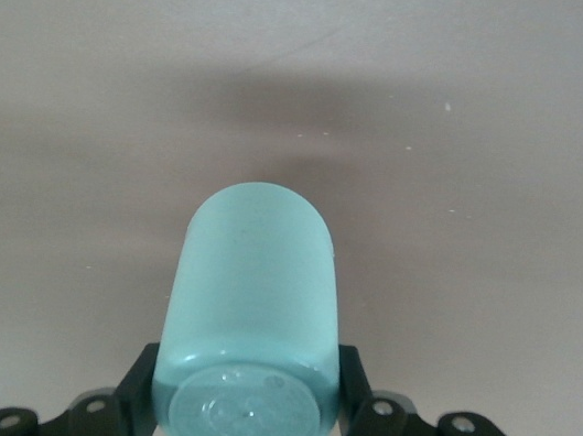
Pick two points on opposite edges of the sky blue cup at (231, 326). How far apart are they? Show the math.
True size ~ 5.4 cm
Opposite edges: (164, 324), (336, 330)
Size in pixels = sqrt((336 - 164)**2 + (330 - 324)**2) = 172 px
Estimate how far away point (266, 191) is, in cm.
17.9
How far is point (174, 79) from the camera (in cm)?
29.6
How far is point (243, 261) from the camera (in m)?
0.141
